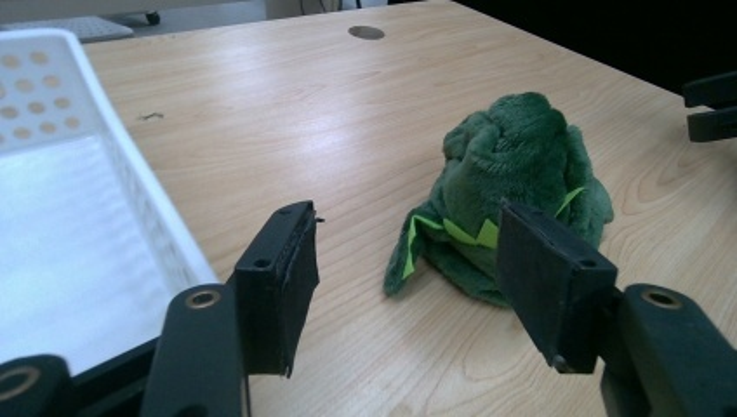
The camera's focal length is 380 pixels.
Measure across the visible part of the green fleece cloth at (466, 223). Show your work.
Actual span ≈ 12.5 cm
Opposite edges: (384, 277), (584, 147)
Span in pixels = √((584 − 384)² + (277 − 147)²) = 239 px
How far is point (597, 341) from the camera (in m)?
0.072
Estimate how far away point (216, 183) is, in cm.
26.1
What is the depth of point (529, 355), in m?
0.193
